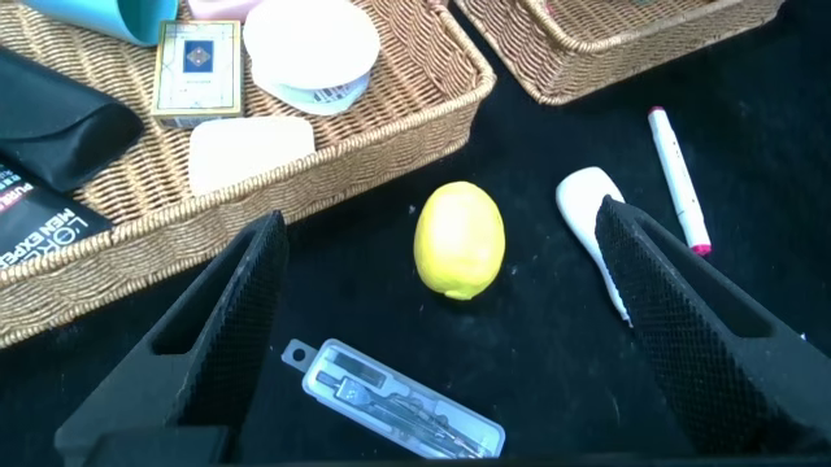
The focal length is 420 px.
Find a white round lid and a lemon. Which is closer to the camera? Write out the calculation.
White round lid: at (313, 40), depth ≈ 32.9 cm
Lemon: at (460, 231), depth ≈ 26.4 cm
Depths: 26.4 < 32.9
Answer: lemon
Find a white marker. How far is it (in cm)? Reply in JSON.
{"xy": [684, 200], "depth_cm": 36.0}
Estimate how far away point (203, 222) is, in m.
0.247
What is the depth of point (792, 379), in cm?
6.8
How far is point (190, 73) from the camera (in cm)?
31.9
